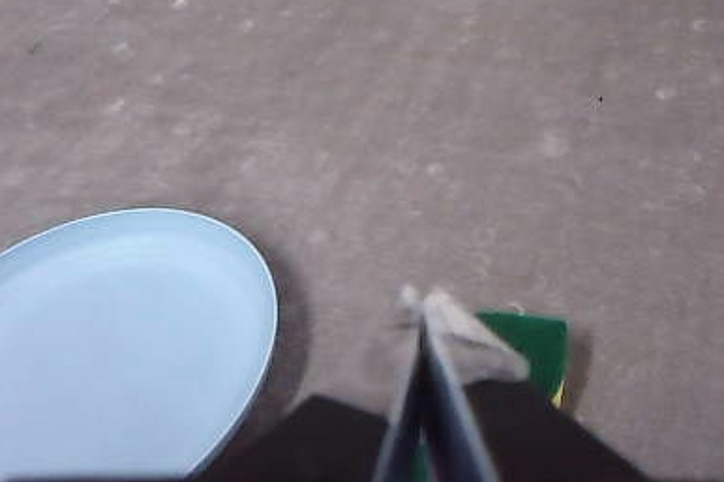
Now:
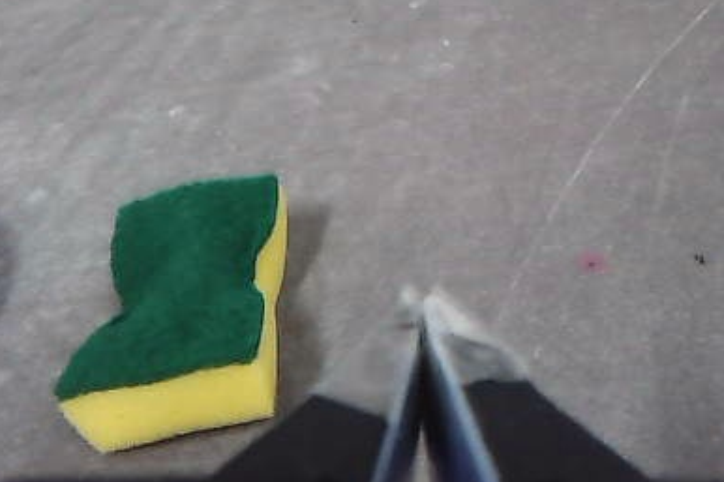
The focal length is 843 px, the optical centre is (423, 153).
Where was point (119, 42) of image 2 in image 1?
[369, 59]
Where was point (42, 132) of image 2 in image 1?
[310, 157]
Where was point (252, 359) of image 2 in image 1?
out of view
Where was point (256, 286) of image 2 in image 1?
hidden
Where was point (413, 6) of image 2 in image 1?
[661, 97]
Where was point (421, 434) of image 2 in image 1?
on the gripper
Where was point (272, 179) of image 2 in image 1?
[561, 325]
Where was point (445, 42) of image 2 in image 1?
[696, 157]
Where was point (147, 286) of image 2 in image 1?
hidden
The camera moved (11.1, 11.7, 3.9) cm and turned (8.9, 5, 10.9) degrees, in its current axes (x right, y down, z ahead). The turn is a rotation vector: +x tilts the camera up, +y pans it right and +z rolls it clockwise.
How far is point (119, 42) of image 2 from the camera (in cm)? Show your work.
In image 1: (369, 59)
Lens distortion: small
With the camera's turn undone = (369, 59) rotated by (-8.9, -5, -10.9) degrees = (291, 208)
Shift in x = 291 − 119 = 172 px
Pixels from centre = 291 − 423 = -132 px
Depth = (focal length × move right − pixels from centre × move ahead) / shift = (843 × 11.1 − (-132) × 3.9) / 172 = (9357.3 − (-514.8)) / 172 = 9872.1 / 172 = 57.4 cm
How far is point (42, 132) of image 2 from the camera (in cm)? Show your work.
In image 1: (310, 157)
Lens distortion: small
With the camera's turn undone = (310, 157) rotated by (-8.9, -5, -10.9) degrees = (248, 319)
Shift in x = 248 − 42 = 206 px
Pixels from centre = 248 − 423 = -175 px
Depth = (focal length × move right − pixels from centre × move ahead) / shift = (843 × 11.1 − (-175) × 3.9) / 206 = (9357.3 − (-682.5)) / 206 = 10039.8 / 206 = 48.7 cm
